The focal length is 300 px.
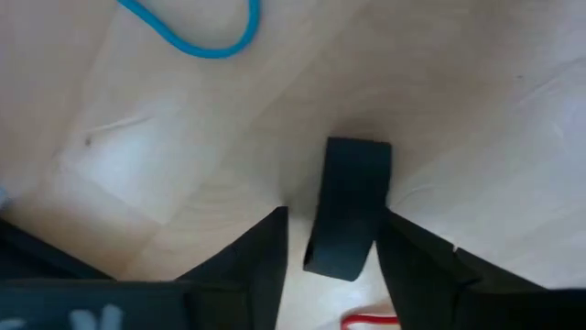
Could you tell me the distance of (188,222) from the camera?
4.45 inches

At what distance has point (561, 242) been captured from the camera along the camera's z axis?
0.319 feet

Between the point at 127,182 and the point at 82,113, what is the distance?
0.027 meters

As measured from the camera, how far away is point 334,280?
12.2 cm

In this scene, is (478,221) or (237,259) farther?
(478,221)

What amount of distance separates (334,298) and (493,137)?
0.090m

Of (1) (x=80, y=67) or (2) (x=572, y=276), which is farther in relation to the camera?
(2) (x=572, y=276)

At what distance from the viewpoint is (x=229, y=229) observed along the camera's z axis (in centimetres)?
11.2

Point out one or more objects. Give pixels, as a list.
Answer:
- short black rubber band (346, 206)

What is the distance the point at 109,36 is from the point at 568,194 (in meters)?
0.137

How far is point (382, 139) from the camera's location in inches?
3.30

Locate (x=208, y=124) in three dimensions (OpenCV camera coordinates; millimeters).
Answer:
(-26, -13, 88)

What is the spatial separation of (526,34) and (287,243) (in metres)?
0.081

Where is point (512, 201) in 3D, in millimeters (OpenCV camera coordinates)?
(67, 10, 91)

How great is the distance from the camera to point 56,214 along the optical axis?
12.0 centimetres

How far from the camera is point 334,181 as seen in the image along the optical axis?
0.268 feet

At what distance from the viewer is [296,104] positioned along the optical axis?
81 mm
